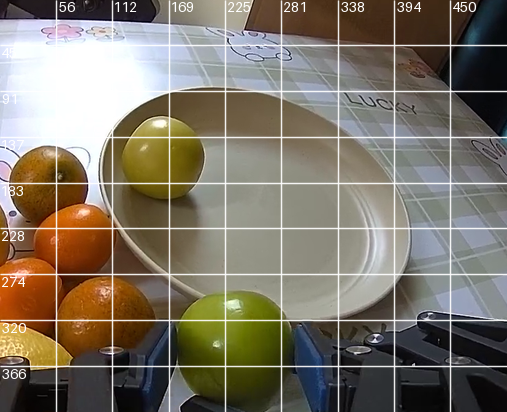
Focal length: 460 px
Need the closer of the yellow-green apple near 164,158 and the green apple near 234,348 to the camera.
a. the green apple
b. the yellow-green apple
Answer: a. the green apple
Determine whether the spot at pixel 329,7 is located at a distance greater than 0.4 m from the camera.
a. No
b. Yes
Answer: b. Yes
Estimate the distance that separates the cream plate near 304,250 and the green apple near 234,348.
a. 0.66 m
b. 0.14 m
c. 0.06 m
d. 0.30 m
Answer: b. 0.14 m
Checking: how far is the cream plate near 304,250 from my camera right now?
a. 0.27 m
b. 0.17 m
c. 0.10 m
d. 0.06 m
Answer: a. 0.27 m
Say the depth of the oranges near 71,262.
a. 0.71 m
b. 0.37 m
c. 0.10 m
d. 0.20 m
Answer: d. 0.20 m
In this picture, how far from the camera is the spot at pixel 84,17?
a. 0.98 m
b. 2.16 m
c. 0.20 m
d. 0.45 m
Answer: a. 0.98 m
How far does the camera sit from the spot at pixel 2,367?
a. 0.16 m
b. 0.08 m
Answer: b. 0.08 m
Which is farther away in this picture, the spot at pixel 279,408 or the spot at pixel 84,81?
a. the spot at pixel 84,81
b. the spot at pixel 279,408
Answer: a. the spot at pixel 84,81
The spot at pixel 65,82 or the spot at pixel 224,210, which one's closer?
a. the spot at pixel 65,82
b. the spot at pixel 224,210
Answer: b. the spot at pixel 224,210
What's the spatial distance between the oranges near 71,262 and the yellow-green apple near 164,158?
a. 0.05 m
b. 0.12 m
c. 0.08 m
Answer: c. 0.08 m
